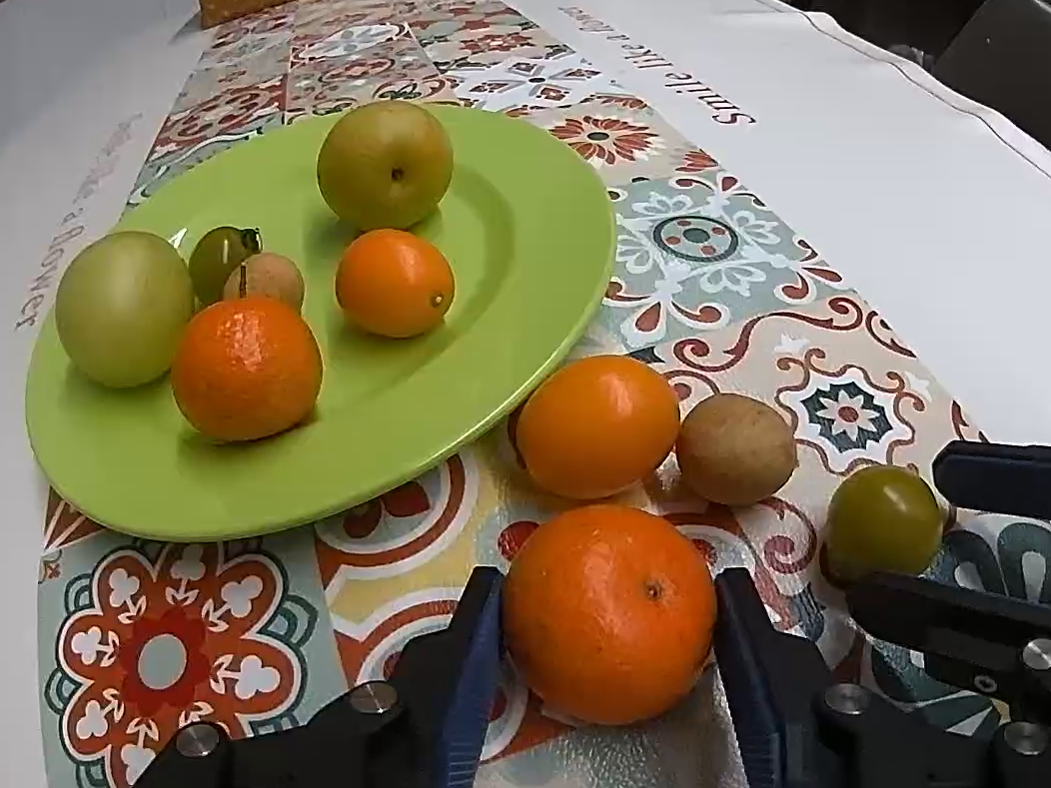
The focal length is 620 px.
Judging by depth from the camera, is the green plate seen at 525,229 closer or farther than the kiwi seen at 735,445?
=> farther
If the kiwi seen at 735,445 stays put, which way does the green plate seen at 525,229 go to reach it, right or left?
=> right
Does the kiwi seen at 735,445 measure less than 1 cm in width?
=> no
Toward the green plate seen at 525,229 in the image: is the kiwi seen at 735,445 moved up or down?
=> up
